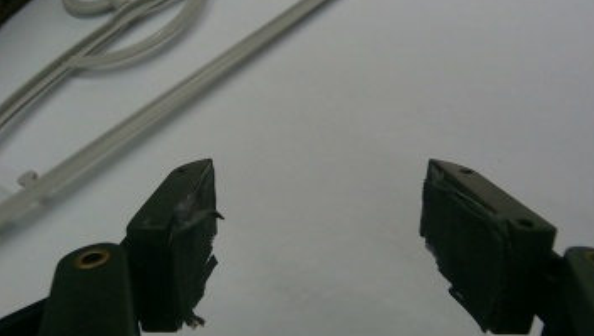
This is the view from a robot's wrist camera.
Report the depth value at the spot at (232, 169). 20.9 centimetres
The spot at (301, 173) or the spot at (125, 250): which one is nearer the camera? the spot at (125, 250)
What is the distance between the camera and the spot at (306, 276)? 17.9 centimetres
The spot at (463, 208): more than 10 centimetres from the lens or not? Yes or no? no
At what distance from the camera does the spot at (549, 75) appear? 22.2 centimetres
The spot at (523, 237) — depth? 6.8 centimetres
